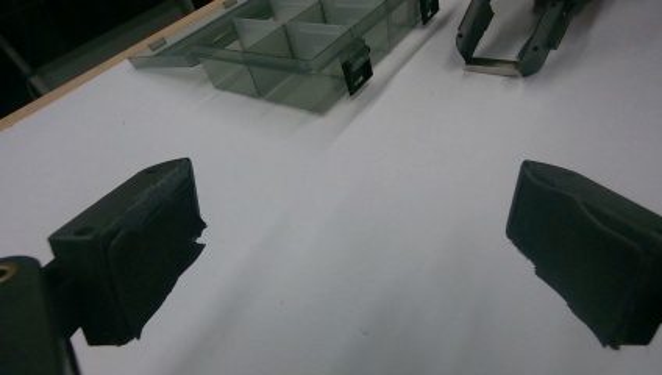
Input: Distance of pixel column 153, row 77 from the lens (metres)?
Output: Around 0.347 metres.
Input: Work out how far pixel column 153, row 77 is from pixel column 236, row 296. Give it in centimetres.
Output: They're about 28.8 centimetres apart.
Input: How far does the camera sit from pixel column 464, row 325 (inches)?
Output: Roughly 5.0 inches.
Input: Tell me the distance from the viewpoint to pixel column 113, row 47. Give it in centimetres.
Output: About 150.5 centimetres.
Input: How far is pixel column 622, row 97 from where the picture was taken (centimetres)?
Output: I'd say 19.6 centimetres.
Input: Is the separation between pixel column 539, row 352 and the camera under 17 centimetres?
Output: yes
